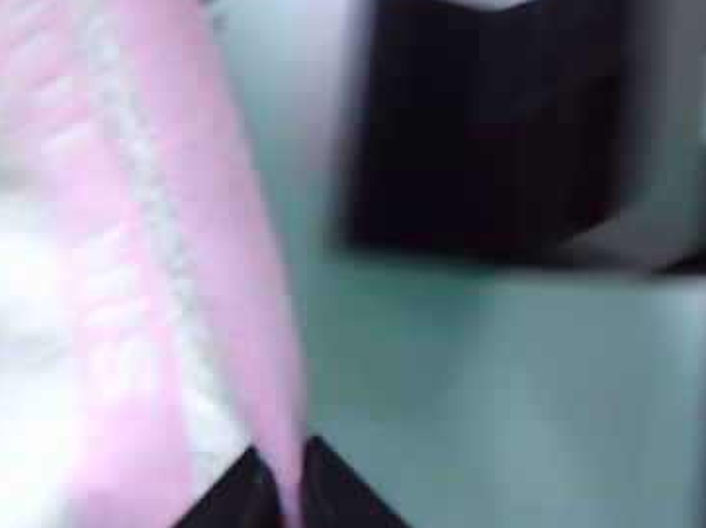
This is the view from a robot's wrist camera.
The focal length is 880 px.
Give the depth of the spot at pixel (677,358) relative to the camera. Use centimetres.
The spot at pixel (677,358) sits about 37.4 centimetres away.
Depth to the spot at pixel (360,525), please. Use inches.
Close to 4.0 inches.
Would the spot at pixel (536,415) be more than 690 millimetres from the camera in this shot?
no
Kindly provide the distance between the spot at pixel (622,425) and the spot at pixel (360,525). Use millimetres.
Straight line: 279 millimetres.
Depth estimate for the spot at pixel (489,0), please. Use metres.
The camera is 0.310 metres from the spot at pixel (489,0).
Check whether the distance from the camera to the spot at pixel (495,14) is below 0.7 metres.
yes
